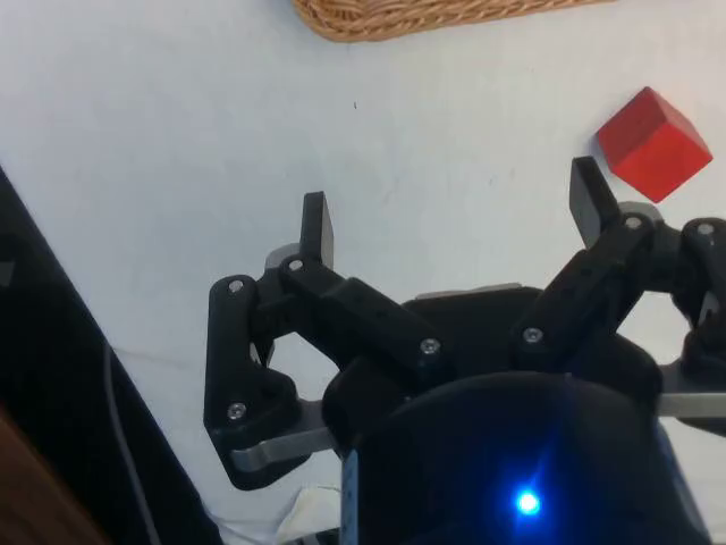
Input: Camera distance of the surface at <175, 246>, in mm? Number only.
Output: 596
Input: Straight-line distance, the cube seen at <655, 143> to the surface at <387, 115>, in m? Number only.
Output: 0.183
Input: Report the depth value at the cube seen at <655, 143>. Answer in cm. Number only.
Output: 45.9
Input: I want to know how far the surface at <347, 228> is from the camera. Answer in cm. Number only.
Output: 57.8
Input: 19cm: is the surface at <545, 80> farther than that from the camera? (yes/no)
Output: yes
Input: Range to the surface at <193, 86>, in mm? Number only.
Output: 492
